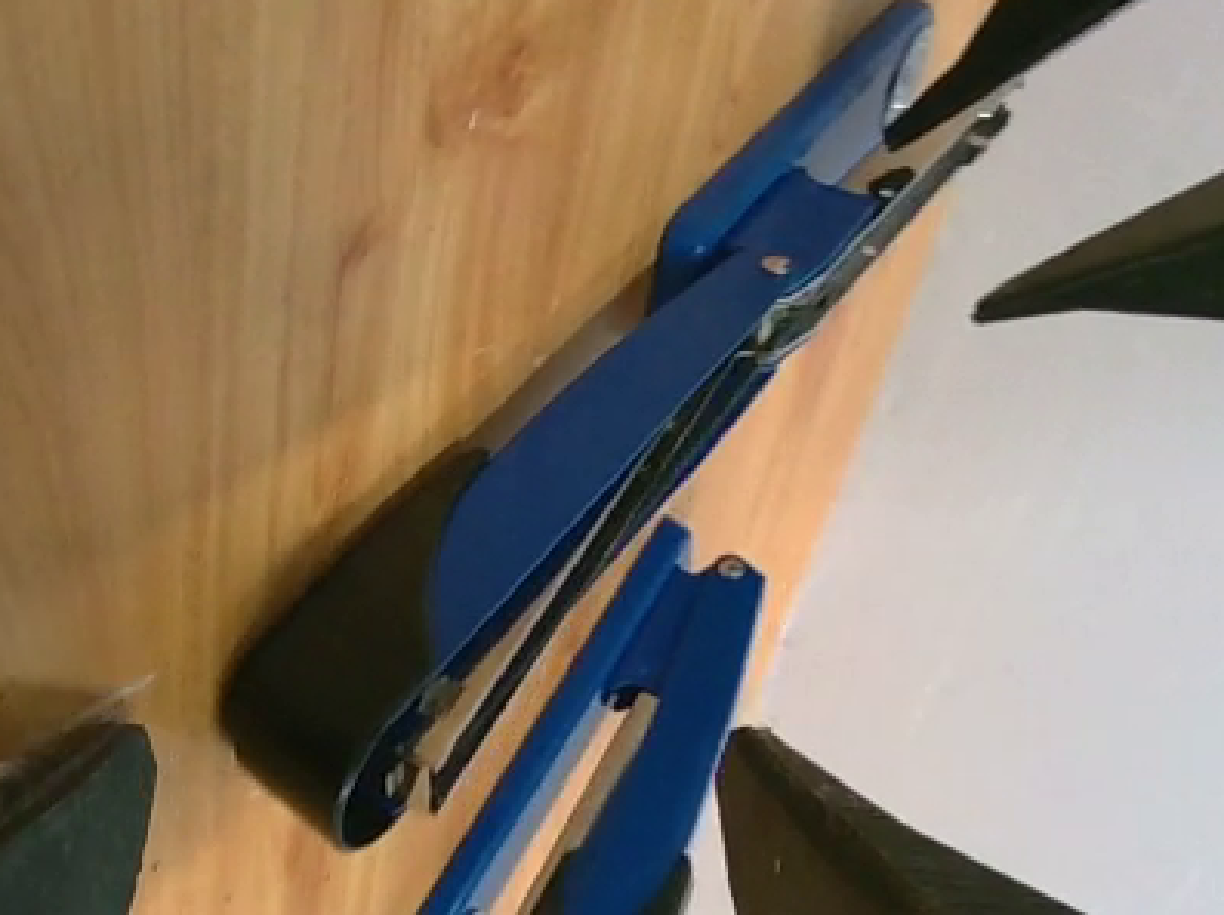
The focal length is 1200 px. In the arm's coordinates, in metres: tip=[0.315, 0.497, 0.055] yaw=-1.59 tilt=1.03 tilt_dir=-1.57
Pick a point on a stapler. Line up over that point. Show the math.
Stapler: at (522, 516)
Where the gripper would land: (212, 638)
Error right in the image ≈ 0.047 m
Error up in the image ≈ -0.006 m, after correcting for the viewing angle (in raw pixels, the point is above the landing spot)
Image right, in the arm's axes = (cos(yaw), sin(yaw)) = (cos(-1.59), sin(-1.59)) = (-0.019, -1.000)
Image up, in the arm's axes = (-sin(yaw), cos(yaw)) = (1.000, -0.019)
Move = error right × image right + error up × image up = 0.047 × (-0.019, -1.000) + (-0.006) × (1.000, -0.019) = (-0.007, -0.047) m
Target = tip + move = (0.315, 0.497) + (-0.007, -0.047) = (0.308, 0.450) m
Distance to move = √((-0.007)² + (-0.047)²) = 0.048 m
Already lined up (within 0.02 m)? 0.048 ≥ 0.02, so no
